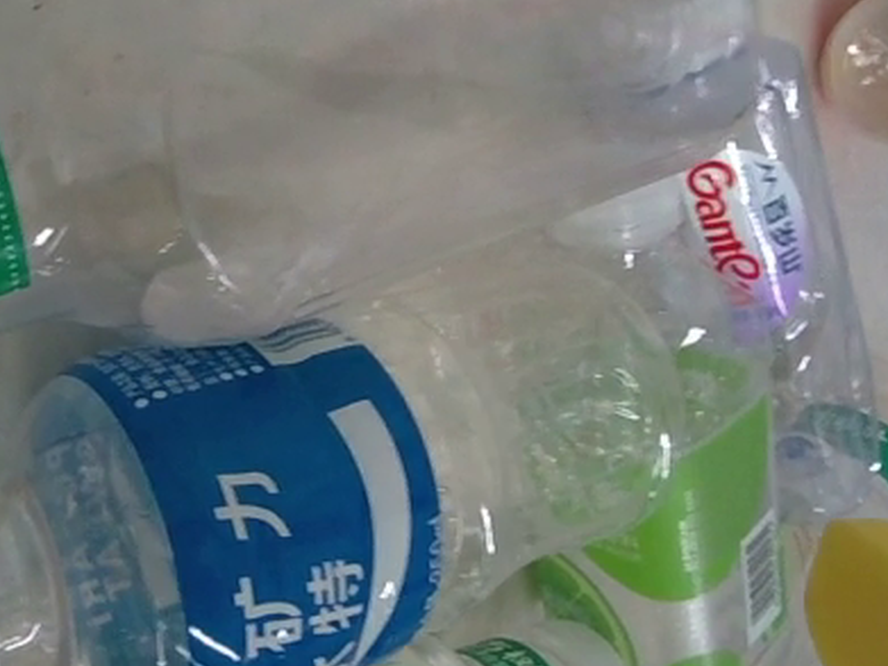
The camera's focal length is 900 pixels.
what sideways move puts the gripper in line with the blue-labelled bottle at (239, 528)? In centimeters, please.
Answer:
left 1.7 centimeters
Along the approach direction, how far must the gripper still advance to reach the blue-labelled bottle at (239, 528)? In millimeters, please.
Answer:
24 millimeters
